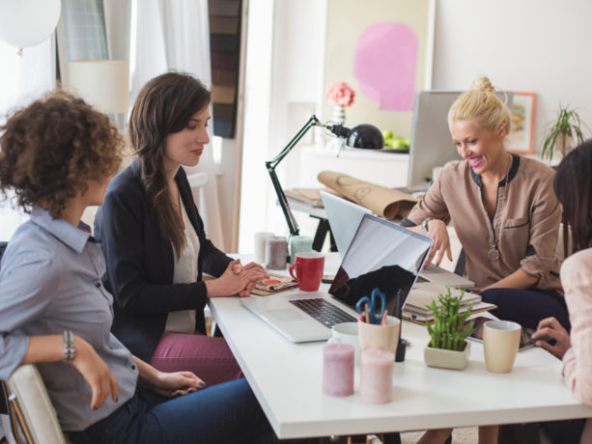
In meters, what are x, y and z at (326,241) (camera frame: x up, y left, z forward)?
(-0.14, -0.22, 5.04)

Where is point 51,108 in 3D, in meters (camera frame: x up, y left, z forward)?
(0.21, 0.46, 1.33)

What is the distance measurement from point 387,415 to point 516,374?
352 millimetres

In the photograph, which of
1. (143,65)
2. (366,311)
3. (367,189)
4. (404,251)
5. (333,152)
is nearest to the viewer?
(366,311)

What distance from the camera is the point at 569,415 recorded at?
127 cm

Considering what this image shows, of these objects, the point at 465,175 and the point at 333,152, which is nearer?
the point at 465,175

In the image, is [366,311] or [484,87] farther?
[484,87]

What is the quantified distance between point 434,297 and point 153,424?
780 millimetres

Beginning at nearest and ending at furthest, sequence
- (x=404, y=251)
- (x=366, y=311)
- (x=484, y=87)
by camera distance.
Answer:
(x=366, y=311) < (x=404, y=251) < (x=484, y=87)

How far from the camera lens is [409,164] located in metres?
3.18

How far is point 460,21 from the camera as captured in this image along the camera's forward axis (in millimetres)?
5166

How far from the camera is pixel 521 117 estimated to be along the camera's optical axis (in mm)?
5150

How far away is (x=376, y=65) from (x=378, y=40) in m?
0.18

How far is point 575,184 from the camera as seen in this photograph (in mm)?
1378

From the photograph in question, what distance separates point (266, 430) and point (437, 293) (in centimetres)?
58

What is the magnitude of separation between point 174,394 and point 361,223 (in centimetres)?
67

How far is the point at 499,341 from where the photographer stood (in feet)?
4.51

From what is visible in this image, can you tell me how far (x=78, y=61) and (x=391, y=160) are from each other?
8.25 feet

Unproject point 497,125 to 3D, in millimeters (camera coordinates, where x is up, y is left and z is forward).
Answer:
(312, -656, 2259)

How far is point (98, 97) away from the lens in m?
3.00

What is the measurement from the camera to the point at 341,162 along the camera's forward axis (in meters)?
5.00

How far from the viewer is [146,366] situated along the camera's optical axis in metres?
1.69

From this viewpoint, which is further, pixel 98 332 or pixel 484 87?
pixel 484 87
